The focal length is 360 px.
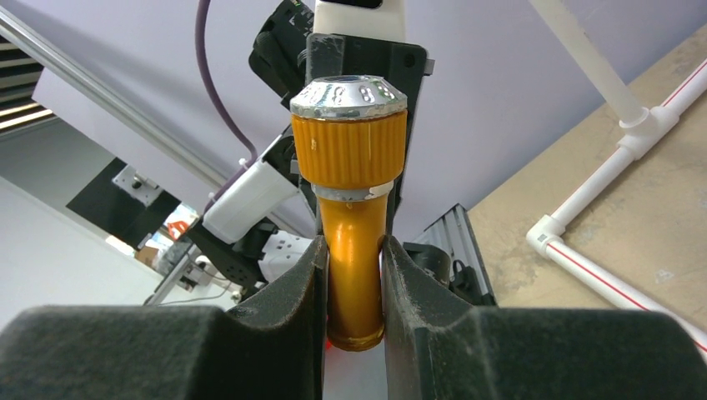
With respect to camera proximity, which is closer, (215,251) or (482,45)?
(215,251)

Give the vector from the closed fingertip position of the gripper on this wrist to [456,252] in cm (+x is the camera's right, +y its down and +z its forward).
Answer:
(17.8, 6.9, 51.6)

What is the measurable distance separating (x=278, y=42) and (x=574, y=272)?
15.79 inches

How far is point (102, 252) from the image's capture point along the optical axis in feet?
8.92

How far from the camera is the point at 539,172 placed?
621 mm

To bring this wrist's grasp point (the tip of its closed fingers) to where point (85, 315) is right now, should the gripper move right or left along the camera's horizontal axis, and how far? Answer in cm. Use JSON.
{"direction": "left", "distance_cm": 2.5}

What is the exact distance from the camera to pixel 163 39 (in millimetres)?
630

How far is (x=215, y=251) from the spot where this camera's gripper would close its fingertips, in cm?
40.2

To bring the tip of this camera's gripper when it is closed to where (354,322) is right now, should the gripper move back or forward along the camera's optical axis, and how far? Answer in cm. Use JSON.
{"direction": "back", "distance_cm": 2.4}

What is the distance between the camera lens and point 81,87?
66.5cm

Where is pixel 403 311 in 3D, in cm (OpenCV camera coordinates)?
(0.9, 2.3, 8.0)

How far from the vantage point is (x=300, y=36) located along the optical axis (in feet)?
0.92

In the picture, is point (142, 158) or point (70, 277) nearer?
point (142, 158)

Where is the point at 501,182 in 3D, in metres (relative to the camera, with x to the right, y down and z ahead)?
(0.284, -0.047, 0.728)

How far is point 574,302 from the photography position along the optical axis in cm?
41.9

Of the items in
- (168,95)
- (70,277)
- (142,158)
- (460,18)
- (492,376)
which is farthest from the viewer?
(70,277)

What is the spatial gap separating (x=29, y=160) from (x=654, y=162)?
11.926 ft

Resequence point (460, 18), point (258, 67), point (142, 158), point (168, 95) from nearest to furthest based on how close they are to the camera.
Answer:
point (258, 67)
point (460, 18)
point (168, 95)
point (142, 158)

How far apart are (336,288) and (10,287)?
3240 mm

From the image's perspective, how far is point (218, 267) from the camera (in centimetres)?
52.0

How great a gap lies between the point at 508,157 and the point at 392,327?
66.9 centimetres

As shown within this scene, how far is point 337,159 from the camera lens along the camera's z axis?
110 millimetres

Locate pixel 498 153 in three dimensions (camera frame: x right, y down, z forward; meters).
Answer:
(0.267, -0.101, 0.696)

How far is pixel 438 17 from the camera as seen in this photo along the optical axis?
1.917 feet

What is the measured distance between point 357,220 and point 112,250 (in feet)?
10.72

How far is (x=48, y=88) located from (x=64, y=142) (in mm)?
2713

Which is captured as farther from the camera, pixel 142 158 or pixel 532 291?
pixel 142 158
